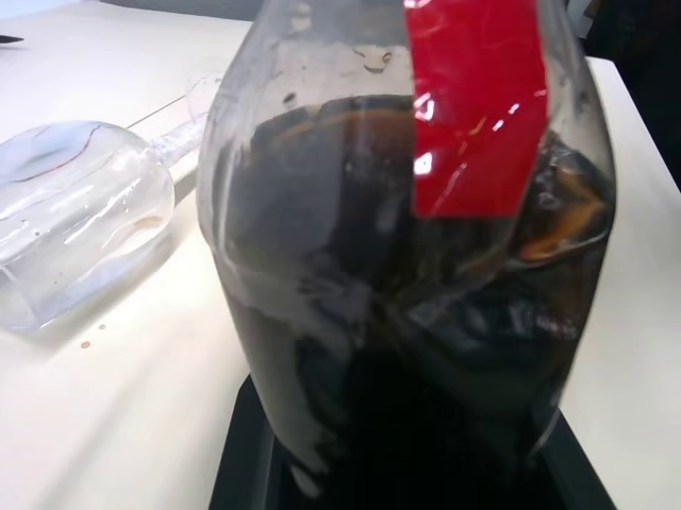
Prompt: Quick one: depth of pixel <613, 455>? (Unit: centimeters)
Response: 14.3 centimeters

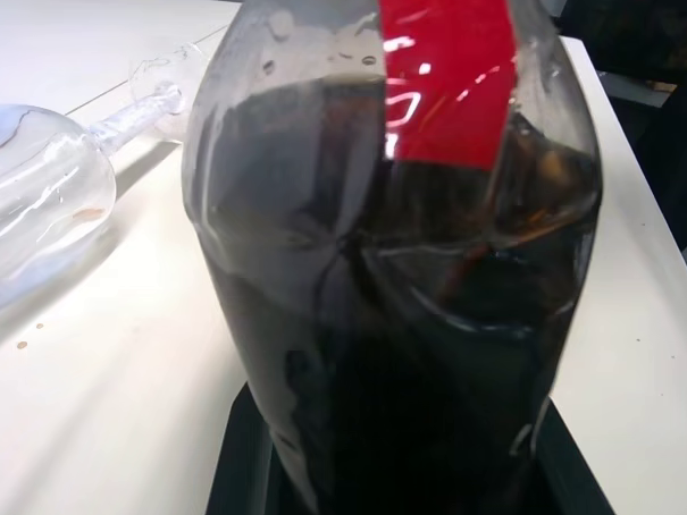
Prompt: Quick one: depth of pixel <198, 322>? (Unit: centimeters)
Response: 17.9 centimeters

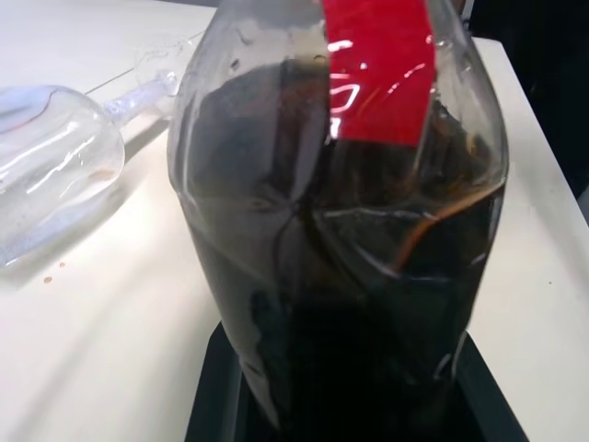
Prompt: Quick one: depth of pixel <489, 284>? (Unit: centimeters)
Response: 18.4 centimeters

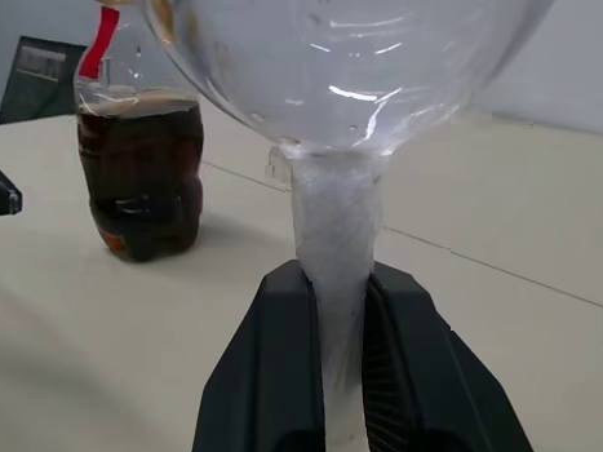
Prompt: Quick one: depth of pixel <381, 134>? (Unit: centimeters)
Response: 8.9 centimeters

